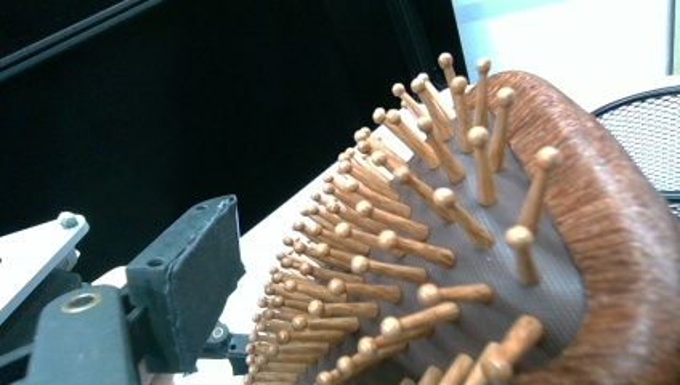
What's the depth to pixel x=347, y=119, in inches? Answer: Roughly 60.5 inches
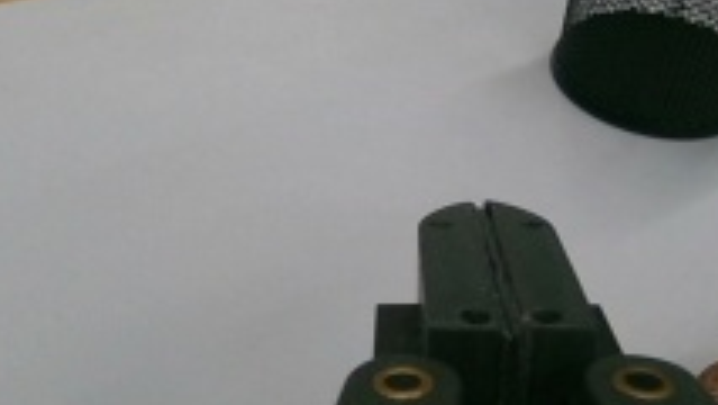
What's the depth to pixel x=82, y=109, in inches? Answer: Roughly 11.0 inches
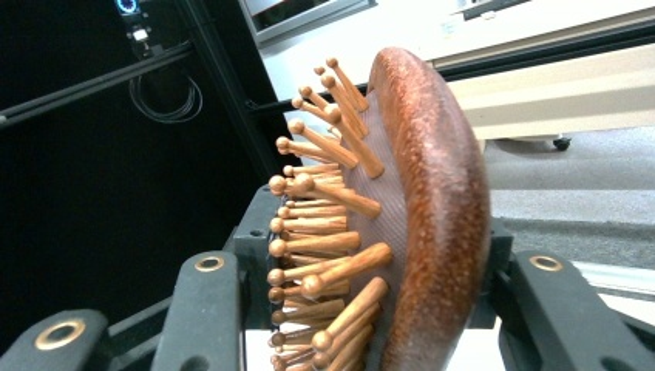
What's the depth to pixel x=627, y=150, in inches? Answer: Roughly 57.5 inches
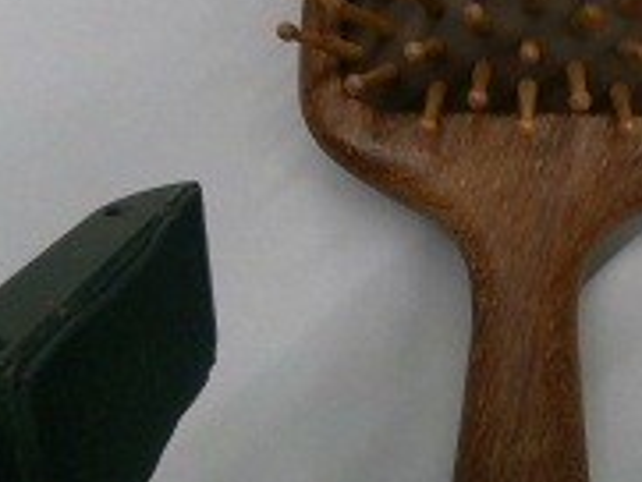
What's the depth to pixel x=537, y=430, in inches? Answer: Roughly 4.5 inches
